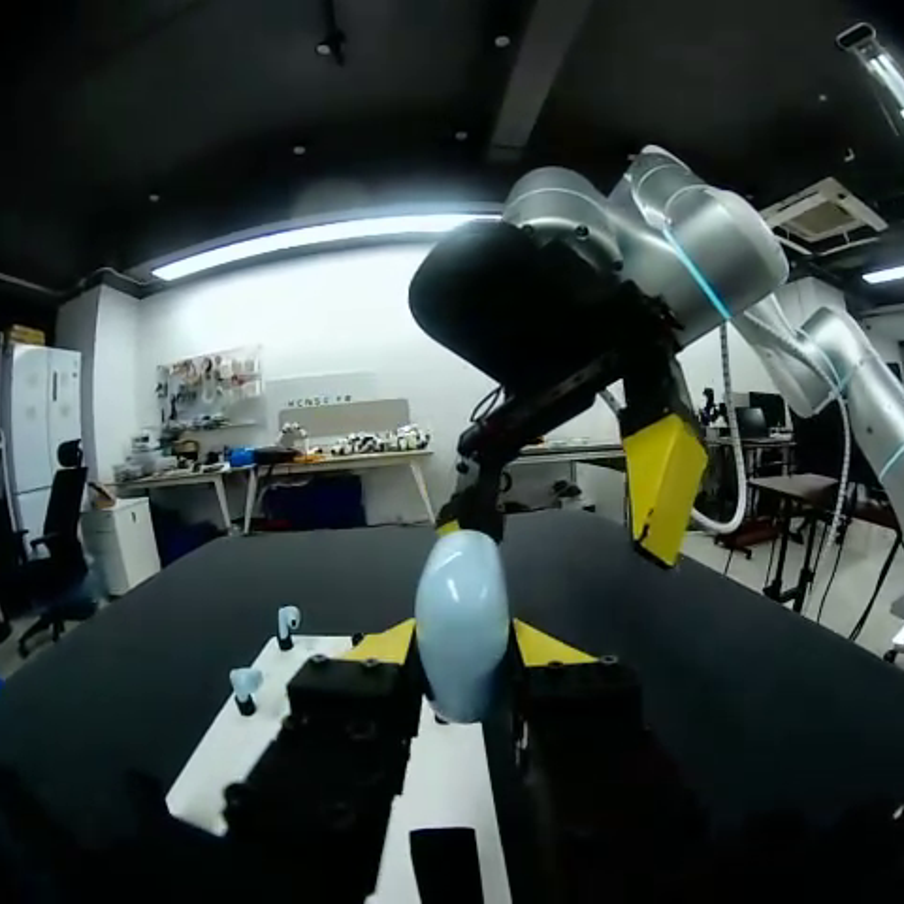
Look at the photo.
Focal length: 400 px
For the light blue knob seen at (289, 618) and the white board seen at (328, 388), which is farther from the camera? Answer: The white board.
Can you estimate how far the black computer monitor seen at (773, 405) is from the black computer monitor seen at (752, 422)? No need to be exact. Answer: 1120 millimetres.
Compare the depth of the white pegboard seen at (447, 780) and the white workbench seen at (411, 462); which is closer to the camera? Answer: The white pegboard.
